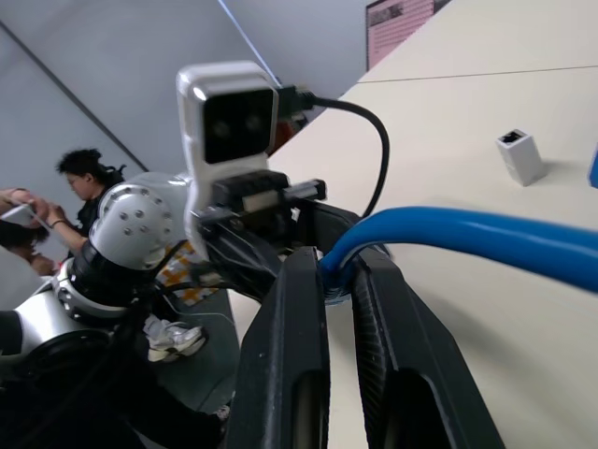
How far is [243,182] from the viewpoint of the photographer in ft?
0.61

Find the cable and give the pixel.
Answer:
(466, 234)

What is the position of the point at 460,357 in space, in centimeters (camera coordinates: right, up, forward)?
(2.8, -2.2, 6.2)

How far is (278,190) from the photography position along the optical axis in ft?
0.63

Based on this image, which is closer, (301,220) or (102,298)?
(301,220)

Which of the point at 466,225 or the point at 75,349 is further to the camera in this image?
the point at 75,349

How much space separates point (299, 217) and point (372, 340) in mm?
136

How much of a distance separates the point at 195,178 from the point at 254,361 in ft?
0.49

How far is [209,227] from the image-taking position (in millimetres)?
184

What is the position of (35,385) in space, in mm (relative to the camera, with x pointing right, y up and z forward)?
(-199, -120, 278)

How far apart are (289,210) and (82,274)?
0.18m

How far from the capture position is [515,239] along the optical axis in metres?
0.05

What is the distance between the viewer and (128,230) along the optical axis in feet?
0.84

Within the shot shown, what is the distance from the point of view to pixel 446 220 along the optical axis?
0.187ft

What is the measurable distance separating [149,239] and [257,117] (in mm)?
130

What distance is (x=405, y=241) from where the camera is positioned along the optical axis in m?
0.06

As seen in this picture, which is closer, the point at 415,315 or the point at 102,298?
the point at 415,315

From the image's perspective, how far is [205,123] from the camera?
0.585 ft
